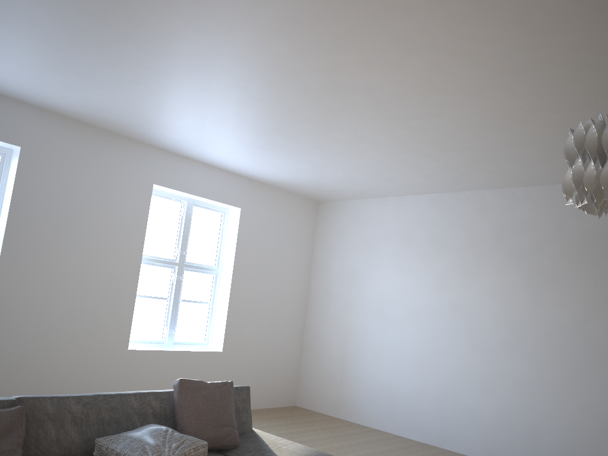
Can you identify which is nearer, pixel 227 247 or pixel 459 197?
pixel 459 197

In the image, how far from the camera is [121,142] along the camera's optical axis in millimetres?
5252

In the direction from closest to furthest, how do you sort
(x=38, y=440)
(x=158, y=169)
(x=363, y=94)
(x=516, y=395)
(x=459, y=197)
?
(x=38, y=440)
(x=363, y=94)
(x=516, y=395)
(x=158, y=169)
(x=459, y=197)

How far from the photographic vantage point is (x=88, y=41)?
330cm

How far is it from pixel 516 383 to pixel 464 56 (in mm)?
3513

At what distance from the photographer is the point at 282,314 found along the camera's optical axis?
6.86m

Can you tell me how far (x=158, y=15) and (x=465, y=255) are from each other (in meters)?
4.11

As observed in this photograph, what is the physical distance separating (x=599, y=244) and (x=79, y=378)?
5002 mm

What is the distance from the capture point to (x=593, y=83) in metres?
3.10

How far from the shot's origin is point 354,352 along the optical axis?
654cm

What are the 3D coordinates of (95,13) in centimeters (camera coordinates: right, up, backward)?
(-117, 125, -294)

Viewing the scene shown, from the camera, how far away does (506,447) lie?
16.8ft

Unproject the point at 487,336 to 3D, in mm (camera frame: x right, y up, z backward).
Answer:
(1900, -1035, -5445)

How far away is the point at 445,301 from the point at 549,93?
3018 mm

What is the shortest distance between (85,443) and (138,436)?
11.0 inches

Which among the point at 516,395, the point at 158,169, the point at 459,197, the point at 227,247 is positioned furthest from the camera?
the point at 227,247

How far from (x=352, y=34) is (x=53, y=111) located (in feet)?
10.4

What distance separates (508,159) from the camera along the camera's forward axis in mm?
4643

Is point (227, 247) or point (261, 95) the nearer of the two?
point (261, 95)

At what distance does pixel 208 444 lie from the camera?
2.93 m

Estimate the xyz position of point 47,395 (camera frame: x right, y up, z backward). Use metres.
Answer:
(-1.26, -0.78, -2.58)

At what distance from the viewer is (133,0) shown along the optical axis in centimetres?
277

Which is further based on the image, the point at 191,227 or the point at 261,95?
the point at 191,227
